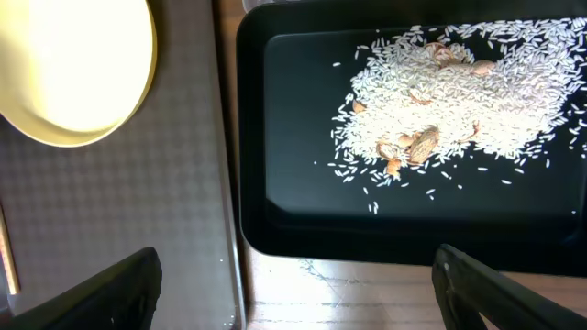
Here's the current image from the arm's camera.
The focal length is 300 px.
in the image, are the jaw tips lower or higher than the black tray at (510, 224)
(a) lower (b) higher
a

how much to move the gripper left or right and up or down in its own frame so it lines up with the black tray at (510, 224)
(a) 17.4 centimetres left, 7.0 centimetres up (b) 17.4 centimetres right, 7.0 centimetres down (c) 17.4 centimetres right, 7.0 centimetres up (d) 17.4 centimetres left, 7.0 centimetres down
b

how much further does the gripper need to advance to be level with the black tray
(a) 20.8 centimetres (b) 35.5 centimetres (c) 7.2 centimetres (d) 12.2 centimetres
d

